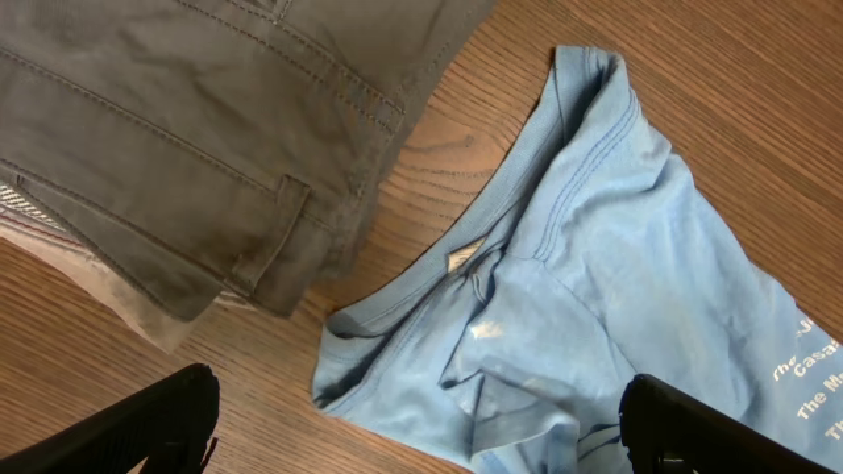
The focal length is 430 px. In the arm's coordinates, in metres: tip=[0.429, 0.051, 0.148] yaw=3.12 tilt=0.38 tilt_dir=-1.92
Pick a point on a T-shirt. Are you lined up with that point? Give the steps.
T-shirt: pixel (601, 287)
Where the gripper would land: (386, 269)
Offset right in the picture ~ 0.125 m
Offset up in the picture ~ -0.009 m
Picture right, in the arm's axes = (cos(yaw), sin(yaw)) = (cos(3.12), sin(3.12)) = (-1.000, 0.022)
Picture up, in the arm's axes = (-sin(yaw), cos(yaw)) = (-0.022, -1.000)
Move = offset right * picture right + offset up * picture up = 0.125 * (-1.000, 0.022) + (-0.009) * (-0.022, -1.000) = (-0.125, 0.012) m
New position = tip + move = (0.429, 0.051) + (-0.125, 0.012) = (0.304, 0.063) m
Distance to move = sqrt((-0.125)**2 + 0.012**2) = 0.126 m
Lined up (within 0.02 m)? 0.126 >= 0.02, so no
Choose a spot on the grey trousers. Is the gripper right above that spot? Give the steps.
Grey trousers: pixel (208, 117)
Where the gripper would land: (386, 269)
Offset right in the picture ~ -0.069 m
Offset up in the picture ~ 0.070 m
Picture right, in the arm's axes = (cos(yaw), sin(yaw)) = (cos(3.12), sin(3.12)) = (-1.000, 0.022)
Picture up, in the arm's axes = (-sin(yaw), cos(yaw)) = (-0.022, -1.000)
Move = offset right * picture right + offset up * picture up = -0.069 * (-1.000, 0.022) + 0.070 * (-0.022, -1.000) = (0.067, -0.072) m
New position = tip + move = (0.429, 0.051) + (0.067, -0.072) = (0.496, -0.021) m
Distance to move = sqrt(0.067**2 + (-0.072)**2) = 0.098 m
Lined up (within 0.02 m)? 0.098 >= 0.02, so no
